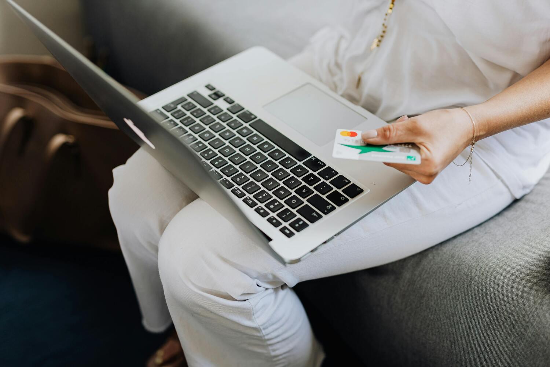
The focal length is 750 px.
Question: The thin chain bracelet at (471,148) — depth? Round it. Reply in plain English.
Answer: The thin chain bracelet at (471,148) sits 77 centimetres from the camera.

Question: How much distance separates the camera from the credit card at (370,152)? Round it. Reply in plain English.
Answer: From the lens, the credit card at (370,152) is about 73 centimetres away.

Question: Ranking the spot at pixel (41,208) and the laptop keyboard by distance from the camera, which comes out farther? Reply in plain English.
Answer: Of the spot at pixel (41,208) and the laptop keyboard, the more distant from the viewpoint is the spot at pixel (41,208).

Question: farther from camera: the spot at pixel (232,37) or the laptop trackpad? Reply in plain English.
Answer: Comparing how far the spot at pixel (232,37) and the laptop trackpad are from the camera, the farther is the spot at pixel (232,37).

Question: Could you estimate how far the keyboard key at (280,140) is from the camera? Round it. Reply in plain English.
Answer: As far as I can tell, the keyboard key at (280,140) is 81 centimetres from the camera.

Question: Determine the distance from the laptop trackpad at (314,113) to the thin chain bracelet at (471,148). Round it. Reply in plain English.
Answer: As the crow flies, the laptop trackpad at (314,113) to the thin chain bracelet at (471,148) is 18 centimetres.

